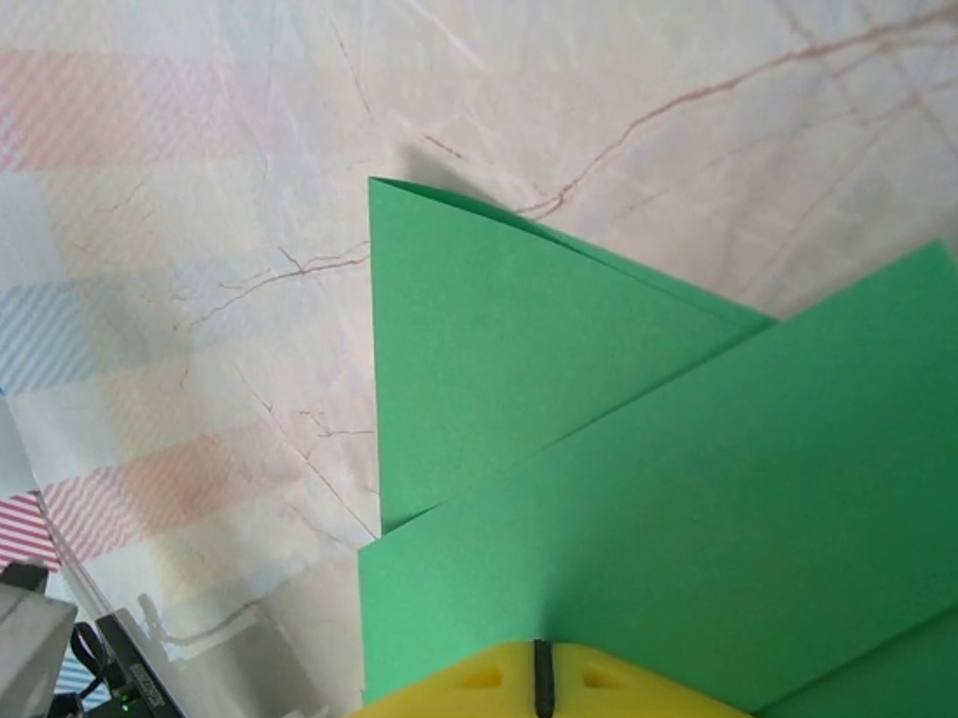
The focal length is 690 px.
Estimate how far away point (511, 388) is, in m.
0.079
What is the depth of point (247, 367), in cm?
14.3
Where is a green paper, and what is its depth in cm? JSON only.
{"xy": [857, 467], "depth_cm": 5.4}
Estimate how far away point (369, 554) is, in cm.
11.3
